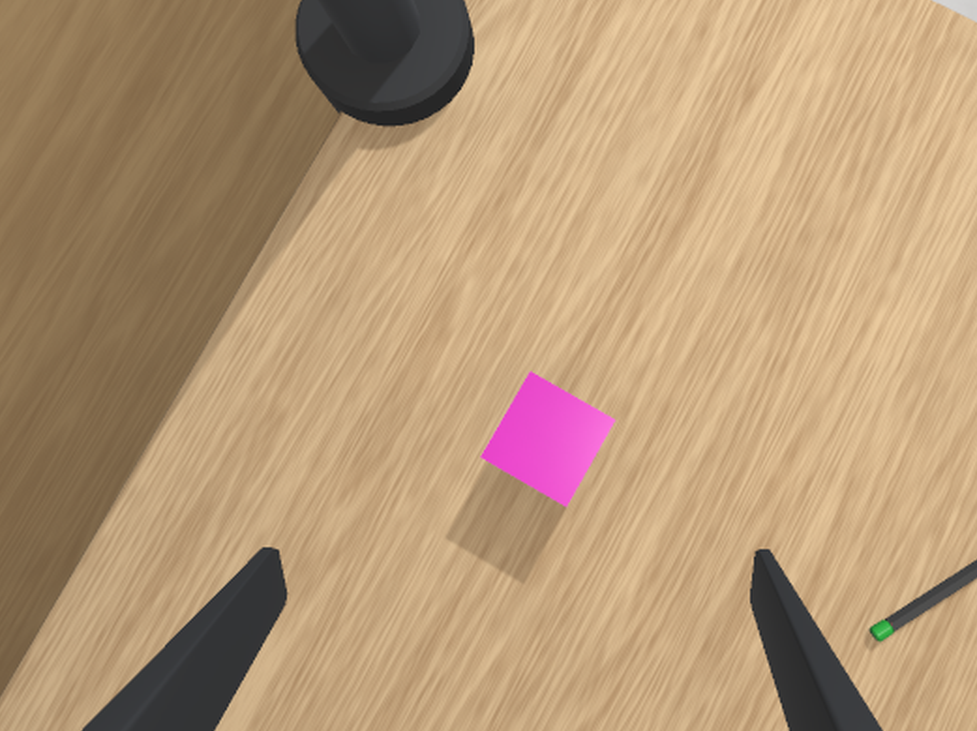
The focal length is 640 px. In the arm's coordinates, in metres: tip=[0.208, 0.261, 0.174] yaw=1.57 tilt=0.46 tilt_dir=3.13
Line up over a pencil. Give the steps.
Pencil: at (947, 587)
Going straight down, the gripper lands at: (549, 495)
Gap right in the image ~ 0.197 m
Gap up in the image ~ -0.048 m
Image right, in the arm's axes = (cos(yaw), sin(yaw)) = (cos(1.57), sin(1.57)) = (0.001, 1.000)
Image up, in the arm's axes = (-sin(yaw), cos(yaw)) = (-1.000, 0.001)
Move = gap right * image right + gap up * image up = 0.197 * (0.001, 1.000) + (-0.048) * (-1.000, 0.001) = (0.048, 0.197) m
Target = tip + move = (0.208, 0.261) + (0.048, 0.197) = (0.256, 0.458) m
Length of the move = sqrt(0.048**2 + 0.197**2) = 0.203 m
Lined up before moving (within 0.02 m)? 0.203 >= 0.02, so no
